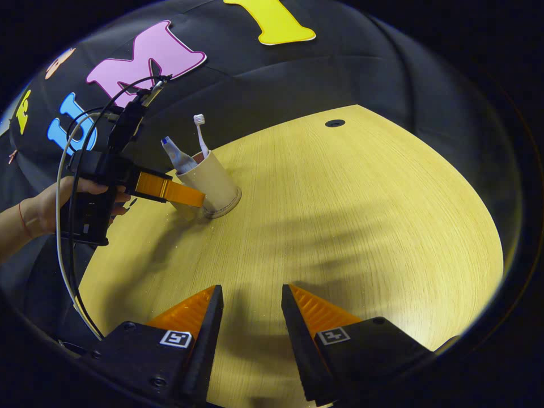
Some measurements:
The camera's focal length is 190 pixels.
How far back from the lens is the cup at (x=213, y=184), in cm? roughly 29.8 cm
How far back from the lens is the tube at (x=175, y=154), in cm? roughly 26.9 cm
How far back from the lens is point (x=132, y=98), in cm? roughly 34.3 cm
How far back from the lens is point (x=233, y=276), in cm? roughly 21.6 cm
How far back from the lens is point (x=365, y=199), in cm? roughly 23.3 cm
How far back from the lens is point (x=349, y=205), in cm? roughly 23.5 cm
